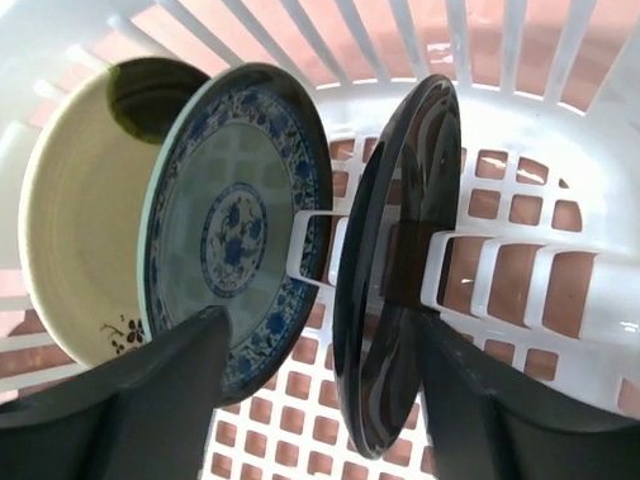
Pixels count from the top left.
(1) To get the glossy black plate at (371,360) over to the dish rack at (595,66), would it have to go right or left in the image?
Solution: Right.
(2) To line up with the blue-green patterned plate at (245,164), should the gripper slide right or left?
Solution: Left.
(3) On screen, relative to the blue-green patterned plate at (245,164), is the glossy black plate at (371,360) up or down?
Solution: Down.
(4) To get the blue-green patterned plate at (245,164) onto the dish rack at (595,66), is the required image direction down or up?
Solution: Up.
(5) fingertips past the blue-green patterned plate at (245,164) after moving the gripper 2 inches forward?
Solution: Nope.
